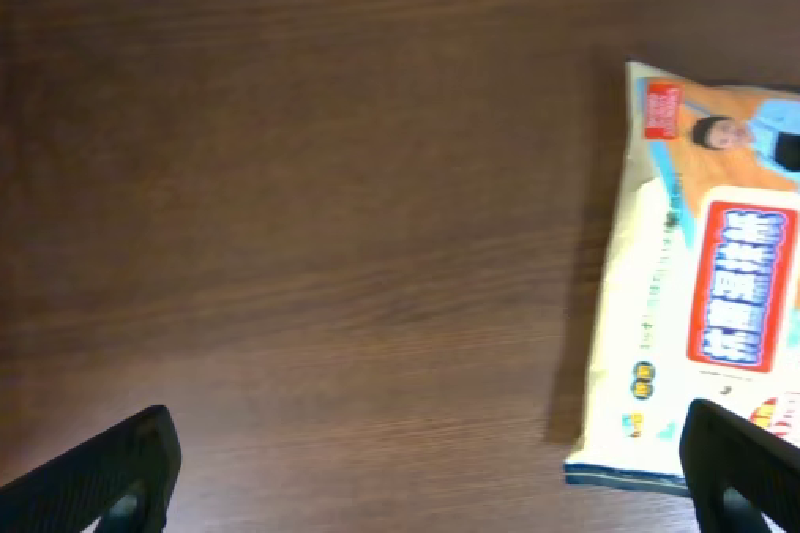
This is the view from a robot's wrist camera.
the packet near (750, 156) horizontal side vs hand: right
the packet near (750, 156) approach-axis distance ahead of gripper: 17.8 cm
